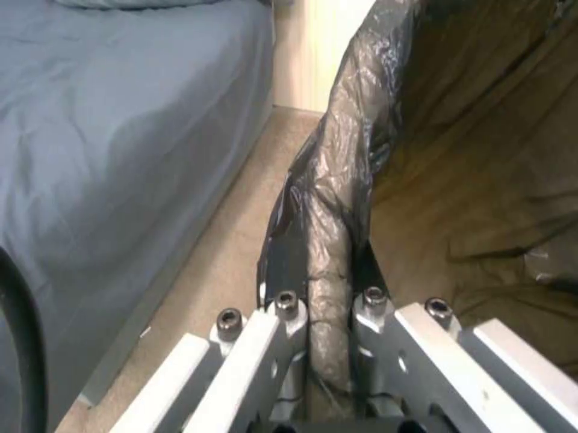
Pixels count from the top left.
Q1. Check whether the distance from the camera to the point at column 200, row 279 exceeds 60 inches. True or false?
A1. False

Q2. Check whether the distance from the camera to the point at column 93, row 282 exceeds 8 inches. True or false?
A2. True

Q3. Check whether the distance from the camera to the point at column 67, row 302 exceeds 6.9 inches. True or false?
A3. True

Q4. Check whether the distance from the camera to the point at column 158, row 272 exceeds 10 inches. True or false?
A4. True

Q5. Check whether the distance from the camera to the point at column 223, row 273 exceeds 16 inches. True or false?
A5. True

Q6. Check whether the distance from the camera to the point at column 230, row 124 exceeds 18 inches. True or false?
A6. True

